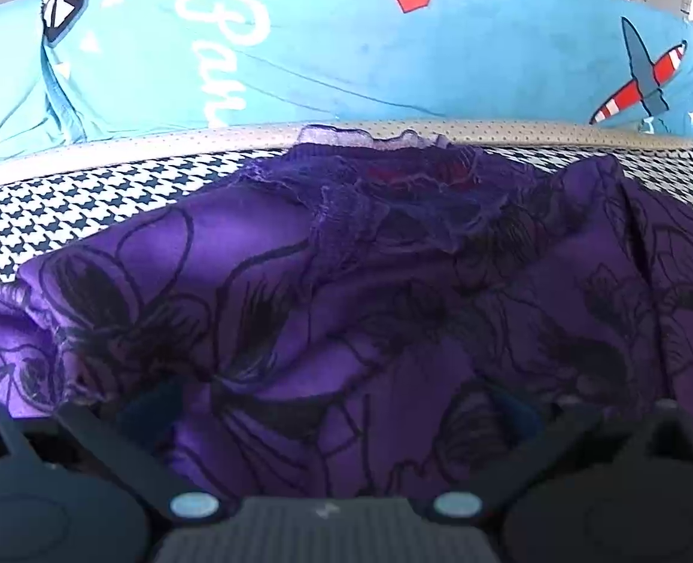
The surface at 5,186 and the surface at 593,449 are 456 millimeters apart.
In the real scene, the surface at 646,329 and the surface at 246,290 are separated by 208 millimeters, point to point.
Of the surface at 206,121 and the surface at 593,449, the shallower in depth is the surface at 593,449.
The distance from the camera to the surface at 246,290 is 167 millimeters.
Of the surface at 167,240 and the surface at 5,186, the one with the larger depth is the surface at 5,186.
From where the picture was taken, the surface at 510,154 is about 380 millimeters away.
In this image, the depth of the surface at 646,329 is roughly 205 millimeters.
